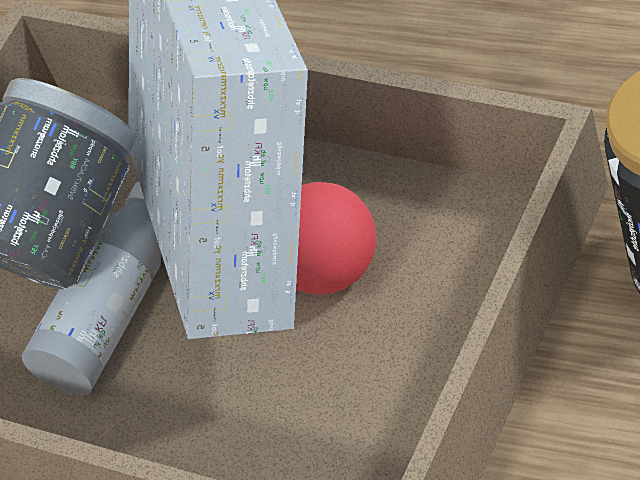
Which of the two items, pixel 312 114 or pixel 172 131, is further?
pixel 312 114

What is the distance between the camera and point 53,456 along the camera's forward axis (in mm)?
1221

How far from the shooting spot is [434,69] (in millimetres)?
1421

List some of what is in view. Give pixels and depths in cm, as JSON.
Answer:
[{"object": "bottle", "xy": [97, 302], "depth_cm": 131.2}, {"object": "jar", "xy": [56, 180], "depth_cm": 126.6}]

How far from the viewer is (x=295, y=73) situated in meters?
1.15

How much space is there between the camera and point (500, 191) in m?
1.34

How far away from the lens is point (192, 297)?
1214 mm

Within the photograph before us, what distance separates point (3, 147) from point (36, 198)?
1.45 inches

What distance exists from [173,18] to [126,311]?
0.705 feet

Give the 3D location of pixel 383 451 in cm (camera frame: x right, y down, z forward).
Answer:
(3.6, 12.0, 125.4)

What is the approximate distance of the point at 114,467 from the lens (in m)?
1.20

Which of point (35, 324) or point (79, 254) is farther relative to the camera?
point (35, 324)

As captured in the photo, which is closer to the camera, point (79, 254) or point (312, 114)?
point (79, 254)

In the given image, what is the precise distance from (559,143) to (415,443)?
19.0 centimetres

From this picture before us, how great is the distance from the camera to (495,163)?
4.401 ft

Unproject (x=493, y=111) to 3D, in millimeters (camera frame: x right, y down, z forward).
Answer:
(102, -75, 1298)

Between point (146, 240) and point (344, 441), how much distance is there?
0.18m

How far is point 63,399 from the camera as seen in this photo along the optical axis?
1328 mm
